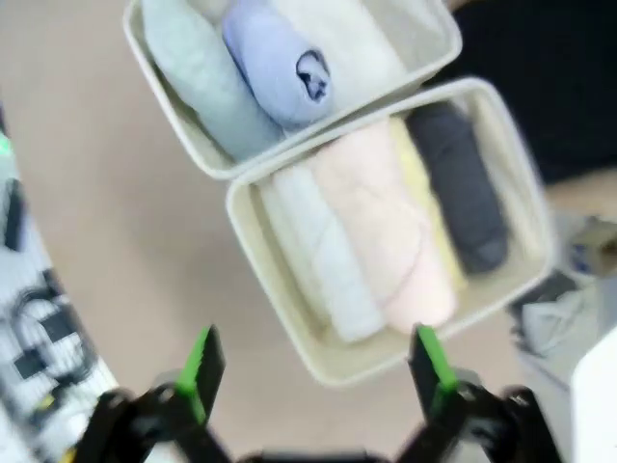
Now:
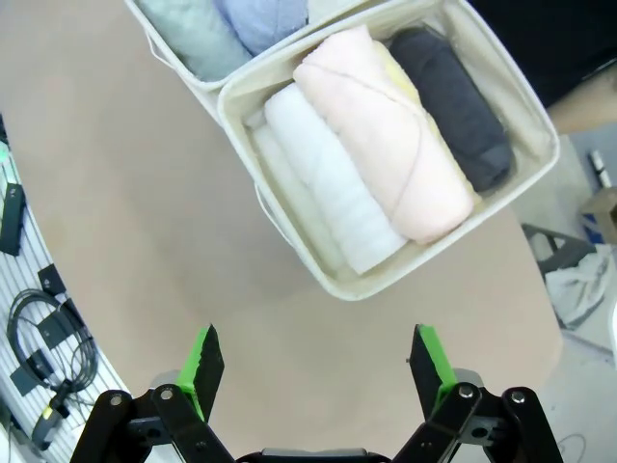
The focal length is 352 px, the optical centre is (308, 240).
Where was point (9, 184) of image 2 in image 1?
[12, 179]
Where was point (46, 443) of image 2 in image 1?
[45, 425]
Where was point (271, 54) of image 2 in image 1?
[287, 149]
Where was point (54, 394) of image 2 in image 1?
[56, 382]
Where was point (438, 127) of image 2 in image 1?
[441, 215]
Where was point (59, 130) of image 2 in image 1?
[66, 153]
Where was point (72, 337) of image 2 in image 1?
[76, 334]
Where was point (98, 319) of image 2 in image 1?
[105, 339]
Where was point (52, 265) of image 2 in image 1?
[54, 268]
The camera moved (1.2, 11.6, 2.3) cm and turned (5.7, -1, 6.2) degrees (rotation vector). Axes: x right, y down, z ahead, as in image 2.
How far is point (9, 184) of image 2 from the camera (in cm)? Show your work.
Match in image 1: (12, 179)
Lens distortion: too large to triangulate
Depth ≈ 53.4 cm
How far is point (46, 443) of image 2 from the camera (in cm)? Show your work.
Match in image 1: (45, 425)
Lens distortion: too large to triangulate
Depth ≈ 54.1 cm
